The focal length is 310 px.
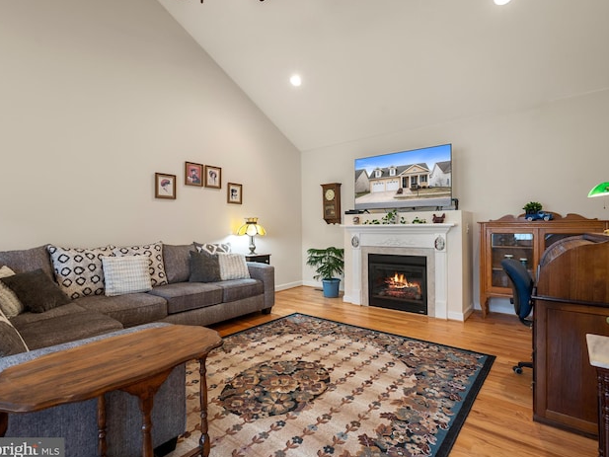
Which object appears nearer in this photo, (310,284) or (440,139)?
(440,139)

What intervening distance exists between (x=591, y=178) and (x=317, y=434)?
397 centimetres

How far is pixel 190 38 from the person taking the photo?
4.26m

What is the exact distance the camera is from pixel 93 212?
3.36 m

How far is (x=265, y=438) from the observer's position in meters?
1.68

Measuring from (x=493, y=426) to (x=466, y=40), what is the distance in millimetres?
3578

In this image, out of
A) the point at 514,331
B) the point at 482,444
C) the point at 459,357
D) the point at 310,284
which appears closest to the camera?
the point at 482,444

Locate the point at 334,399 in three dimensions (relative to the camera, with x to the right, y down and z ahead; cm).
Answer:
(20, 114, 205)

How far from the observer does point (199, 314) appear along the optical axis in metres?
3.26

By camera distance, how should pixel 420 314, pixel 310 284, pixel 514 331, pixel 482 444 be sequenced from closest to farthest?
pixel 482 444 → pixel 514 331 → pixel 420 314 → pixel 310 284

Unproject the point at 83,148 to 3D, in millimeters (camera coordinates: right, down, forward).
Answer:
(-2383, -863, 3282)

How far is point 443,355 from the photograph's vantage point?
8.87ft

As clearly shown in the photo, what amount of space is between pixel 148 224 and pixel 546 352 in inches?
157

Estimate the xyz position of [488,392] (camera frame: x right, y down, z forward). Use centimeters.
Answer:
(127, 114, 214)

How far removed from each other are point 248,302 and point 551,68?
14.2 feet

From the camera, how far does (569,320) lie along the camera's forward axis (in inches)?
68.9

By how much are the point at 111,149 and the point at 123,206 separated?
0.66 m

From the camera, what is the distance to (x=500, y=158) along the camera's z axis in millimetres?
3946

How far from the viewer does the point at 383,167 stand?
4576 mm

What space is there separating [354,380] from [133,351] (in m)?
1.61

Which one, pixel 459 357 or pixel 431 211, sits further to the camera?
pixel 431 211

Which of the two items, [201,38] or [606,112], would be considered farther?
[201,38]

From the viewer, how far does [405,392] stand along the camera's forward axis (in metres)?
2.13
